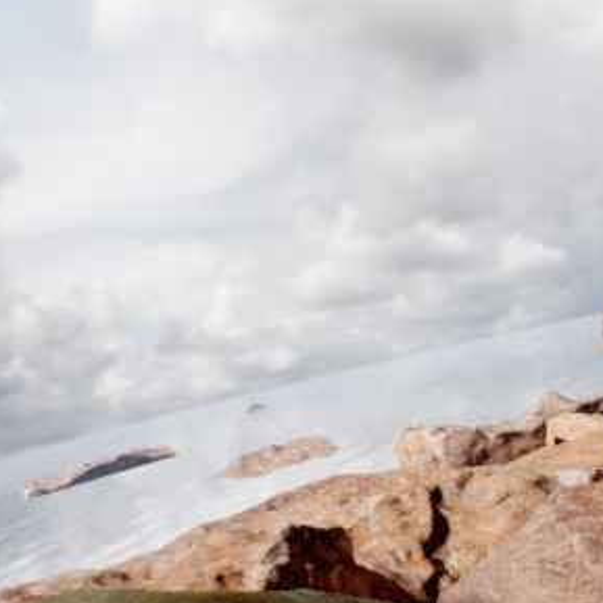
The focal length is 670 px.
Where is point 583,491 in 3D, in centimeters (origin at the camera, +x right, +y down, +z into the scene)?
(2036, 1412, 4477)

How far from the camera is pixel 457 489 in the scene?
59.6 metres

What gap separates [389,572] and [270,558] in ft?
58.2

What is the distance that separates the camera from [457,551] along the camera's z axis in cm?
4715

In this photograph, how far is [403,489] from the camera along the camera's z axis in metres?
60.0

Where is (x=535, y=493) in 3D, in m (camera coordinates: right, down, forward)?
(18.41, 15.56, 49.05)

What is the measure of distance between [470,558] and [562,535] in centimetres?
1055

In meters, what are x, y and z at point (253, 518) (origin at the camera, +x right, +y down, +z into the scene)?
(-4.73, 22.89, 65.60)

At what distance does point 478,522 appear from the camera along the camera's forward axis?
51313mm

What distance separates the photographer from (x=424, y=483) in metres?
61.2

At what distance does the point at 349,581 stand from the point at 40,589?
50.2 ft

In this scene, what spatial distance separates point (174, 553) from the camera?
5486cm

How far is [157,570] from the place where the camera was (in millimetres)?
52779

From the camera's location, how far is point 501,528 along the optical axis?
153 ft

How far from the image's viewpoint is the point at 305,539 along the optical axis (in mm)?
31216
